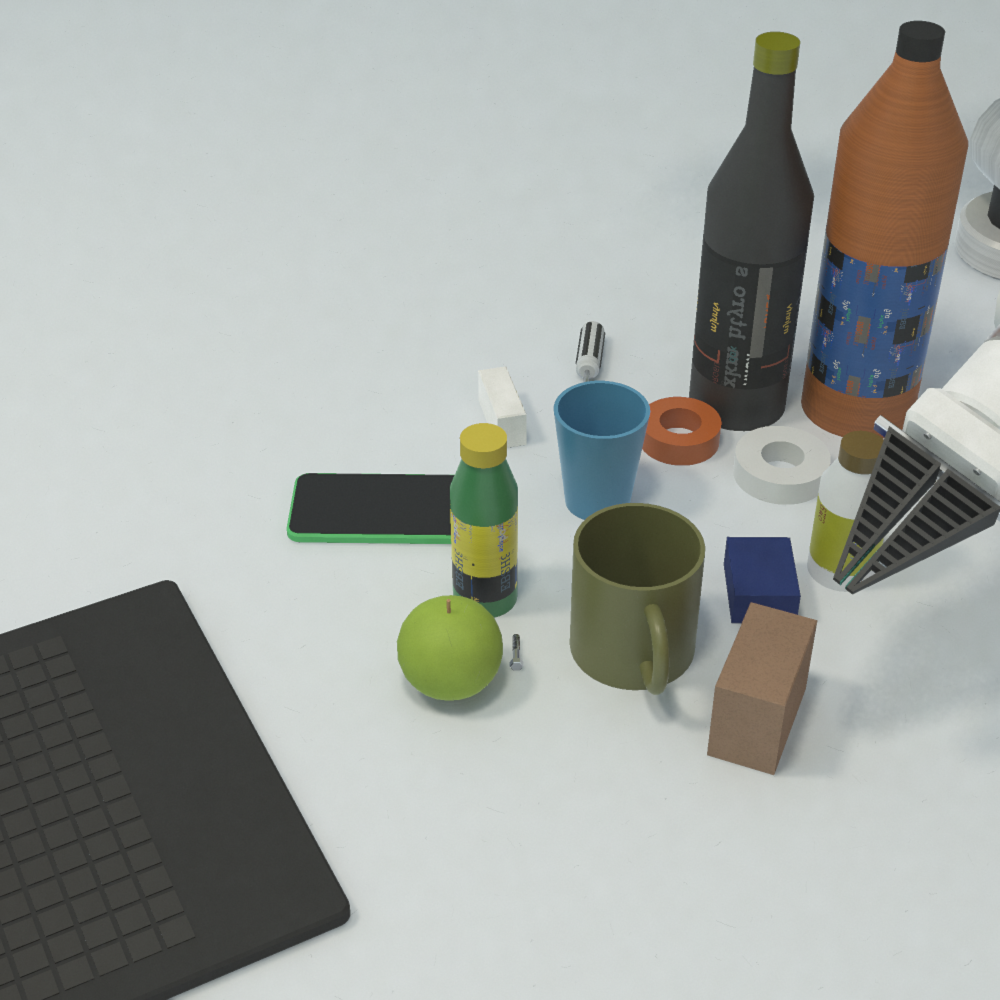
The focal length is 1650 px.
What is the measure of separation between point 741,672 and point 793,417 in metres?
0.35

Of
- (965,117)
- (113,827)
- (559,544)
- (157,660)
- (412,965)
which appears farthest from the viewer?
(965,117)

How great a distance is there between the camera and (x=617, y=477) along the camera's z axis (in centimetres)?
115.6

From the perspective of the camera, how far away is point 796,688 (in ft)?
3.29

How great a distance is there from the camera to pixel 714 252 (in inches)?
46.68

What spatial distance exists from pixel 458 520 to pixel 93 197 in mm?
667

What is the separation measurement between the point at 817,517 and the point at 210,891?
0.47 m

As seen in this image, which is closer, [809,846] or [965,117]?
[809,846]

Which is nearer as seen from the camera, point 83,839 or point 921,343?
point 83,839

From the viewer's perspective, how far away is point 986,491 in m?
0.93

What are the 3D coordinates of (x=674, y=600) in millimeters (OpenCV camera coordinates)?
(108, 62, 1016)

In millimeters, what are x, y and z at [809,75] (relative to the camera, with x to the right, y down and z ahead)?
(327, -448, 1738)

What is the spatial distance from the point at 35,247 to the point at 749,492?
69.3 centimetres

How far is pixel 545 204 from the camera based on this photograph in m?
1.53

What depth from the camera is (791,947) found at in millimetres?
911

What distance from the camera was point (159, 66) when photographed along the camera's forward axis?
175.7cm

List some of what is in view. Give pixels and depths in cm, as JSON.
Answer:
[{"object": "screwdriver", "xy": [590, 350], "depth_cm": 131.8}, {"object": "box", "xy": [761, 688], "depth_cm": 97.5}]

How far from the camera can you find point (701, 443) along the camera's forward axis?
1.23 m
